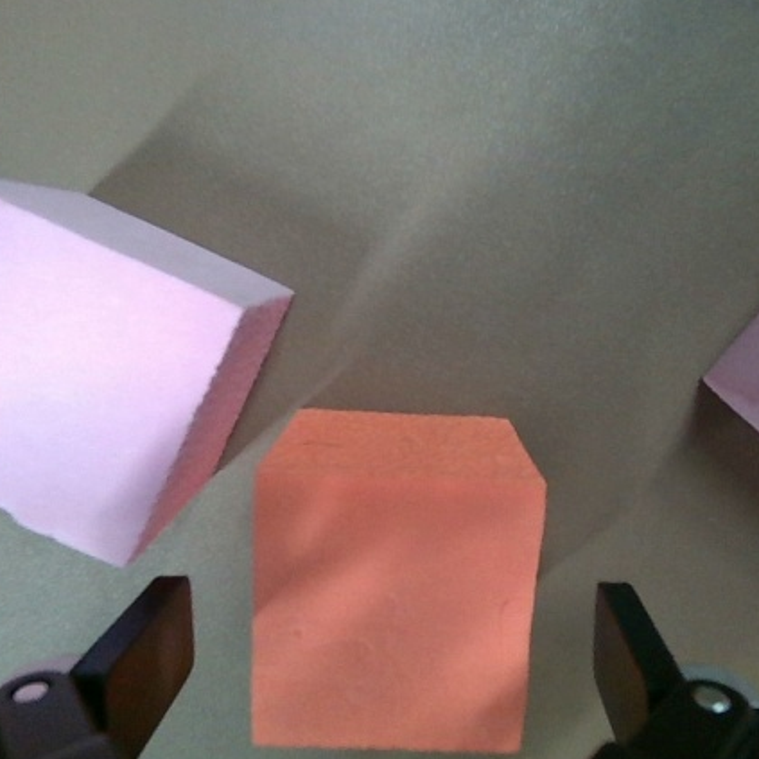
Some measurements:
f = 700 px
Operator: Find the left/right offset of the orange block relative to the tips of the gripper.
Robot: right: 2 millimeters
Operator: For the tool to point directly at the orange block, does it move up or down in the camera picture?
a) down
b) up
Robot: b)
